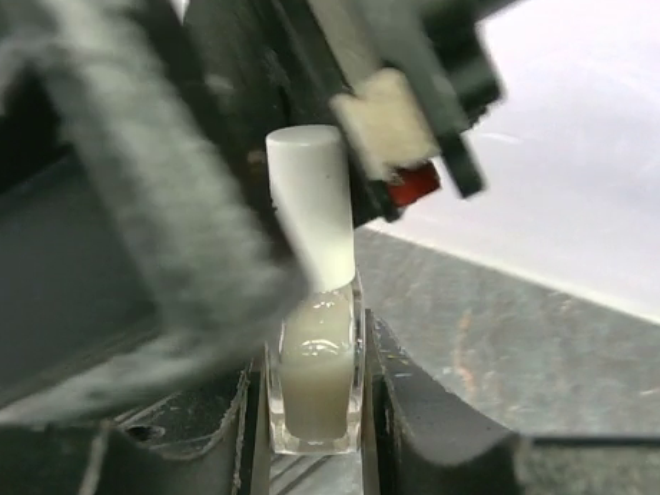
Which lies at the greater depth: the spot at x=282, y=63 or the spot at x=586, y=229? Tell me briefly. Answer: The spot at x=586, y=229 is further away.
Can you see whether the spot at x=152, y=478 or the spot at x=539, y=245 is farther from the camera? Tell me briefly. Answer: The spot at x=539, y=245.
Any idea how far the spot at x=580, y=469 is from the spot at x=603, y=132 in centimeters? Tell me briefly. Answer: Close to 67.4 centimetres.
